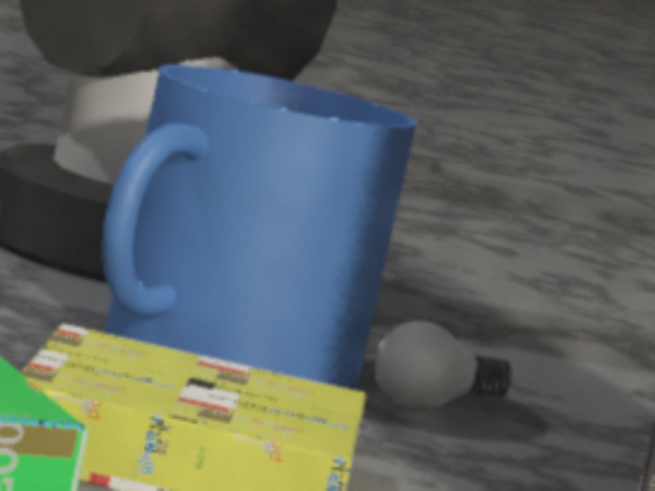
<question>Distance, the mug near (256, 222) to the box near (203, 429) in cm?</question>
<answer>Looks like 16.1cm.</answer>
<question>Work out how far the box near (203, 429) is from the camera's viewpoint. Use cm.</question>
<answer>74.0cm.</answer>
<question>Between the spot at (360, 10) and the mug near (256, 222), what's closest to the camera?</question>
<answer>Pretty sure it's the mug near (256, 222).</answer>
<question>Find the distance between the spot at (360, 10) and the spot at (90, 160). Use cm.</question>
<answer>Approximately 155.2cm.</answer>
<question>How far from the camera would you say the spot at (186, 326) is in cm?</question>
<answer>89.9cm from the camera.</answer>
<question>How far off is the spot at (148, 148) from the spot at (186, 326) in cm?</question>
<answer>Estimated: 6.7cm.</answer>
